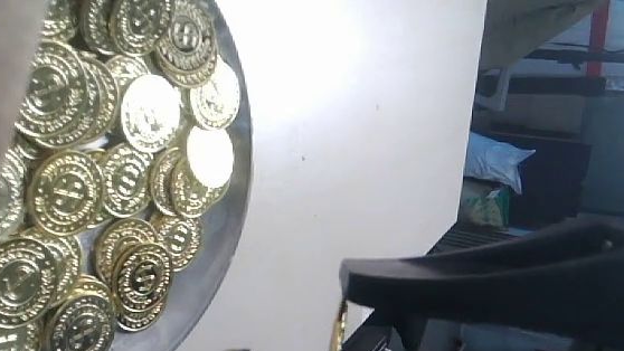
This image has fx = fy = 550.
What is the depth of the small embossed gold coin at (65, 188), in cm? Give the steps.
Real size: about 3.3 cm
Opposite edges: (65, 151), (65, 235)
Size in pixels = 235 - 151 = 84 px
Depth = focal length * real size / size in pixels = 550 * 3.3 / 84 = 21.6 cm
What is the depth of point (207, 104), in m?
0.274
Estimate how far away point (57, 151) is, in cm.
21.2
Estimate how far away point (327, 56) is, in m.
0.399
